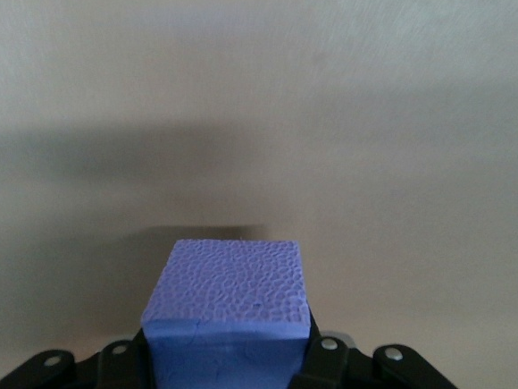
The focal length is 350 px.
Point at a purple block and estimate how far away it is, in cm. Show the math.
Pixel: (225, 319)
Edges: (142, 318), (309, 318)
Size in the image = 309 - 142 = 167 px
Real size ≈ 5.7 cm
Depth = focal length * real size / size in the image = 350 * 5.7 / 167 = 11.9 cm
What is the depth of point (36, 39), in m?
0.182
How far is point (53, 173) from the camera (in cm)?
20.2
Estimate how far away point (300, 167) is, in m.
0.203
